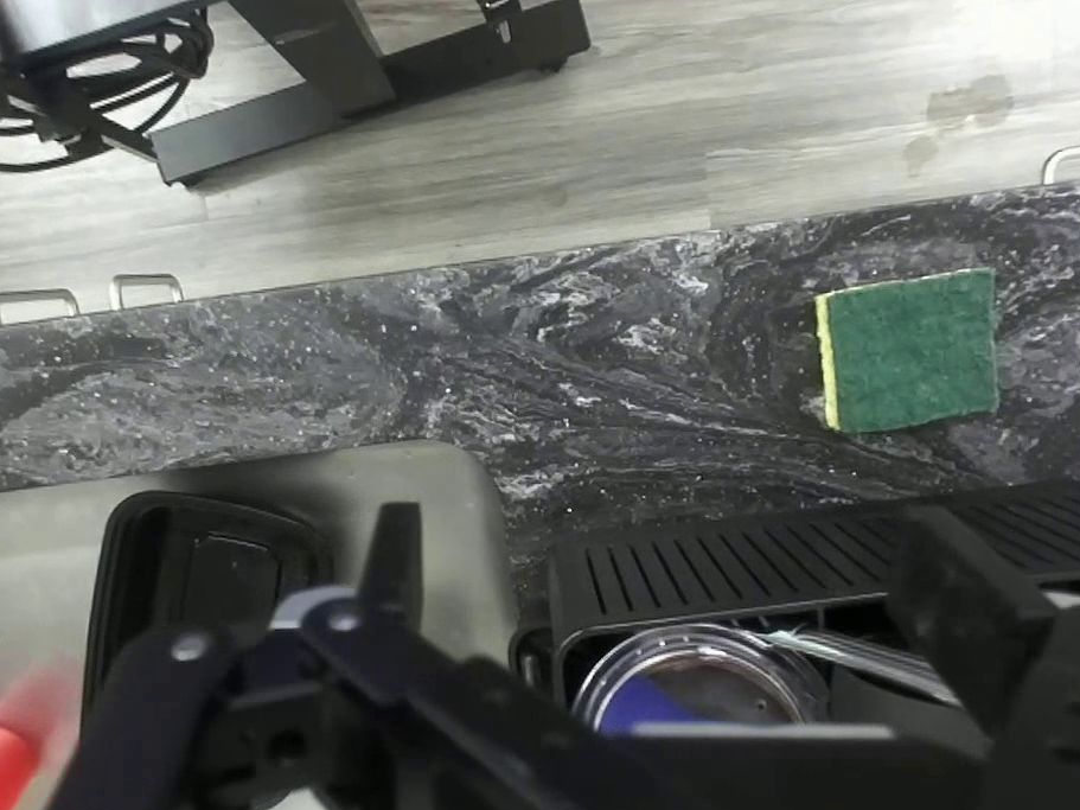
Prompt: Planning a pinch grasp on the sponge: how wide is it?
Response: 3 inches

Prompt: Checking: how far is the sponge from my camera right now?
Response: 17 inches

